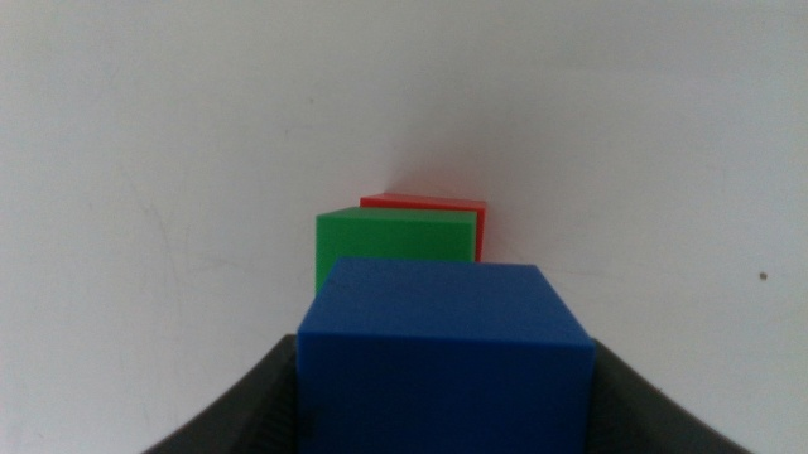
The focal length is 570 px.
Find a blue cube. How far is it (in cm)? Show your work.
Pixel: (447, 347)
Edge pixels: (298, 355), (594, 355)
Span in the image = 594 - 298 = 296 px
Physical span ≈ 5.3 cm
Depth = focal length * physical span / span in the image = 570 * 5.3 / 296 = 10.2 cm
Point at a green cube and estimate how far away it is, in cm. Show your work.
Pixel: (360, 232)
Edge pixels: (316, 252), (475, 221)
Span in the image = sqrt((475 - 316)^2 + (252 - 221)^2) = 162 px
Physical span ≈ 5.5 cm
Depth = focal length * physical span / span in the image = 570 * 5.5 / 162 = 19.4 cm
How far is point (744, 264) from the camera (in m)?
0.256
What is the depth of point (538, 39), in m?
0.261
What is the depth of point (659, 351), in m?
0.263
